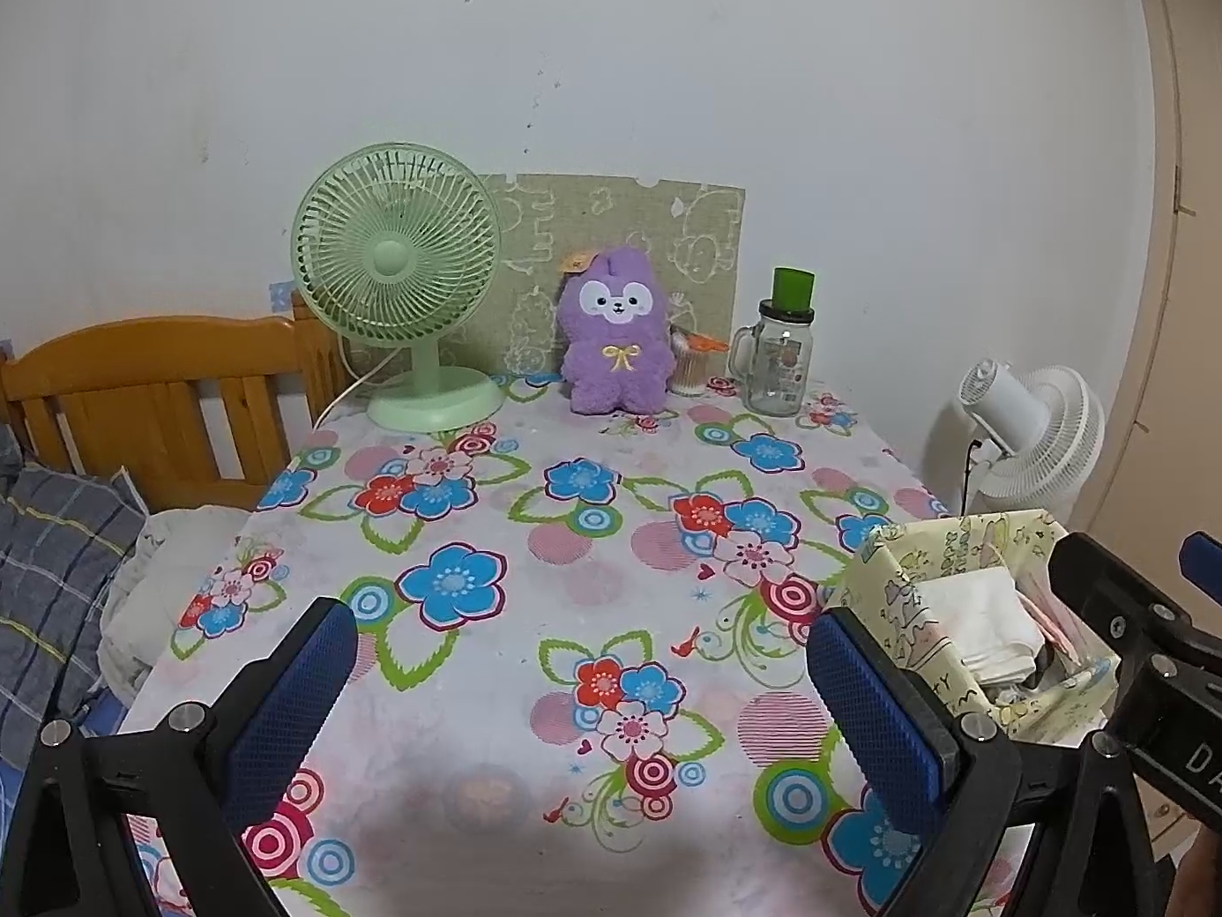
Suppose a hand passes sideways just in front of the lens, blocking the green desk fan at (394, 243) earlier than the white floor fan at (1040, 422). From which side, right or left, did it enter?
left
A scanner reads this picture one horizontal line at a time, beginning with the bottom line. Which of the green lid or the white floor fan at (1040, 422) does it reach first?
the white floor fan
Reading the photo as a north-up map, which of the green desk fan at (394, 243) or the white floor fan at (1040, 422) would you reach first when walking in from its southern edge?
the white floor fan
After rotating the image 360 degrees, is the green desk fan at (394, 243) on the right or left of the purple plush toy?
left
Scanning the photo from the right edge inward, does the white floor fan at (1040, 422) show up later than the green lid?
no
